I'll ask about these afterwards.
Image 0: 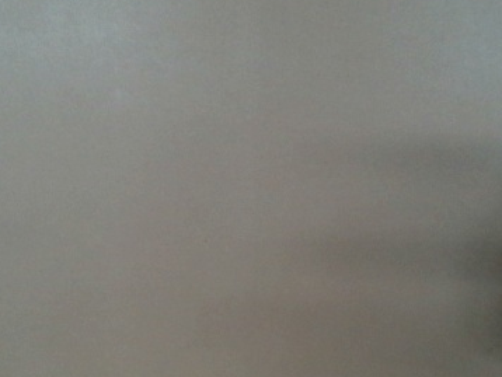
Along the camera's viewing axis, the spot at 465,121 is 21.9 inches out.
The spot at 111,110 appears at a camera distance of 22.0 inches.
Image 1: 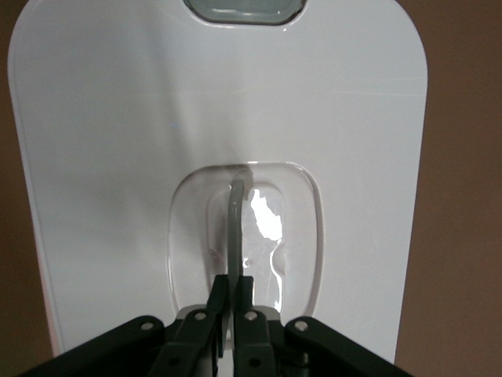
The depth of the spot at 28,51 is 6.4 inches.
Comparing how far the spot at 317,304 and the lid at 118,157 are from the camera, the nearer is the lid at 118,157.
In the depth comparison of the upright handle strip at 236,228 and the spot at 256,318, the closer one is the spot at 256,318.
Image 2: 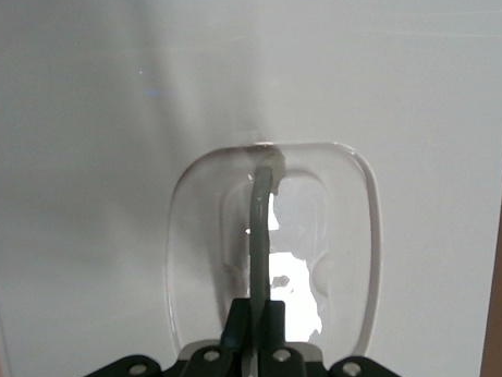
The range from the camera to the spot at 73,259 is 7.9 inches.
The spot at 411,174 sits 8.9 inches from the camera.
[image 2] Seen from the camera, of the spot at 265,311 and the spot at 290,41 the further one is the spot at 290,41.
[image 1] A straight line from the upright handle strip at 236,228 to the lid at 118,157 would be 3.5 inches long.
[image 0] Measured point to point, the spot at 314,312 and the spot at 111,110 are 12.0 inches apart.
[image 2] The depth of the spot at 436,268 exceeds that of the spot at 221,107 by 1.6 inches.
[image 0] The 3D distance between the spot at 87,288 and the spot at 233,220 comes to 7.1 inches.
